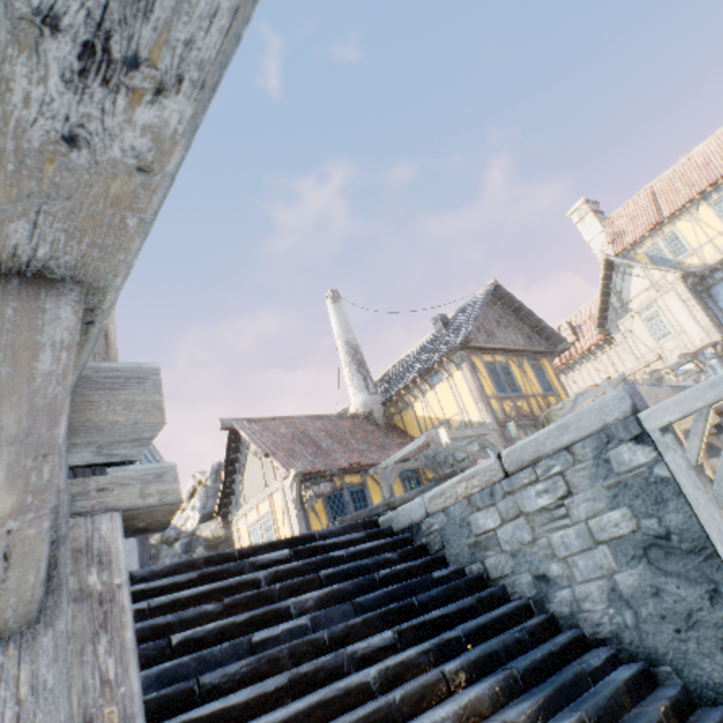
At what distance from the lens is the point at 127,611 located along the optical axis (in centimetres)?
191

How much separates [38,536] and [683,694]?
5323mm

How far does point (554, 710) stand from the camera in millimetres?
4352

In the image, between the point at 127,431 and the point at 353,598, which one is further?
the point at 353,598

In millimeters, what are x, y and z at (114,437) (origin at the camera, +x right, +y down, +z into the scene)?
(-671, 200, 1489)

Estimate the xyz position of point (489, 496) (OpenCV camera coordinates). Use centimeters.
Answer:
(152, 154, 623)

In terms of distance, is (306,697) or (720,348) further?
(720,348)

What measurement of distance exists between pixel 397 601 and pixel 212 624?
1909 mm

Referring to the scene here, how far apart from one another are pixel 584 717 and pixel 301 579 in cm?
290

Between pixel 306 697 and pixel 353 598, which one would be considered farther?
pixel 353 598

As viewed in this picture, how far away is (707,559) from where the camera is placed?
444cm

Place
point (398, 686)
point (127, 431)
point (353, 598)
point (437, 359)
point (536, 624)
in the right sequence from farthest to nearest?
point (437, 359) → point (353, 598) → point (536, 624) → point (398, 686) → point (127, 431)

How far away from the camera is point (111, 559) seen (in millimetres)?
1985

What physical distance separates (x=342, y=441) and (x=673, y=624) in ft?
49.2

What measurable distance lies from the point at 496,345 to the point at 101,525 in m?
19.2

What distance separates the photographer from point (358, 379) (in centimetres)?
2248

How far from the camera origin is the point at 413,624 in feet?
17.0

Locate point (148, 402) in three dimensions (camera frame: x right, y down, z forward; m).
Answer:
(-0.59, 0.10, 1.51)

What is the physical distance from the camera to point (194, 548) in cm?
2307

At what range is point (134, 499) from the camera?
2166 millimetres

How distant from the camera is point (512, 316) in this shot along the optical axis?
22.1 m

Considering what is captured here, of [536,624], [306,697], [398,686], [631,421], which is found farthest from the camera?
[536,624]

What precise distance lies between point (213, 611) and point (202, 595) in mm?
313
